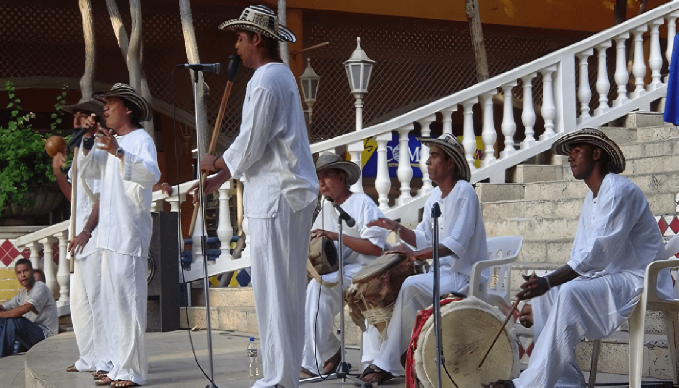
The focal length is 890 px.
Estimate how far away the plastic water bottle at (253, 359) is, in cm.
559.4
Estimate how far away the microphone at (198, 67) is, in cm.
446.5
